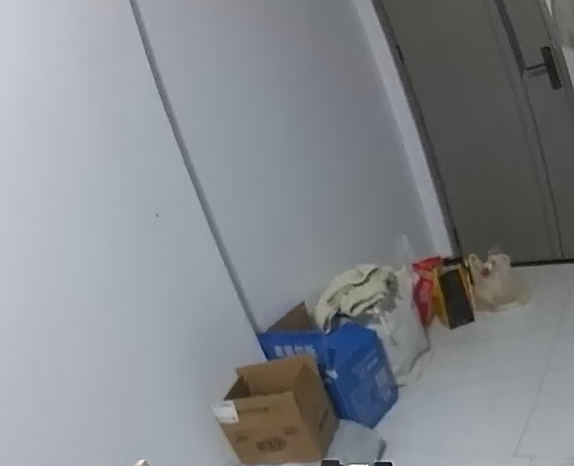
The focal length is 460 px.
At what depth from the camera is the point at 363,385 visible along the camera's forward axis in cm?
128.0

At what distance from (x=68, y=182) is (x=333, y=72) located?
52.19 inches

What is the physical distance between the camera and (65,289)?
3.229 ft

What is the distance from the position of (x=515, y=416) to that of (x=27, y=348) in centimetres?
128.1

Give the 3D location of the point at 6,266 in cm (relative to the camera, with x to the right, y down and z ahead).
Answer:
(-63.2, 2.9, 88.8)

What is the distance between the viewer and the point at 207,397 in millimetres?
1197

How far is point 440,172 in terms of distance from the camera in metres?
2.361

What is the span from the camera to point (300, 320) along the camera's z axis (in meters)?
1.510

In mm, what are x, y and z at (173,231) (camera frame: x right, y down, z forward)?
(-314, -14, 1242)

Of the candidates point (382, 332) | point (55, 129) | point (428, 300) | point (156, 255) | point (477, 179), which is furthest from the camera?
point (477, 179)

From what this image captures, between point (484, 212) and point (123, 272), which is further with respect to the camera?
point (484, 212)

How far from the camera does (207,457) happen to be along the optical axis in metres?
1.144

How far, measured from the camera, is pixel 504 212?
2195 mm

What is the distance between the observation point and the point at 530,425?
1.025 metres

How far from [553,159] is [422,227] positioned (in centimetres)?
78.6

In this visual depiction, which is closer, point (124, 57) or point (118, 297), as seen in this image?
point (118, 297)

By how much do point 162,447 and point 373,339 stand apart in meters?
0.705

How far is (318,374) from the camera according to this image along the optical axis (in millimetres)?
1175

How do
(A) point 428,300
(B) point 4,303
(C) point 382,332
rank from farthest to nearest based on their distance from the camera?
(A) point 428,300, (C) point 382,332, (B) point 4,303

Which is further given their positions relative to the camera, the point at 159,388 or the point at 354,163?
the point at 354,163

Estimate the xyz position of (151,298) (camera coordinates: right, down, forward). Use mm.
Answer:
(-356, 155, 1146)

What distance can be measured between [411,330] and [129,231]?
3.273ft

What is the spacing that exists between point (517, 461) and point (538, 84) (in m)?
1.727
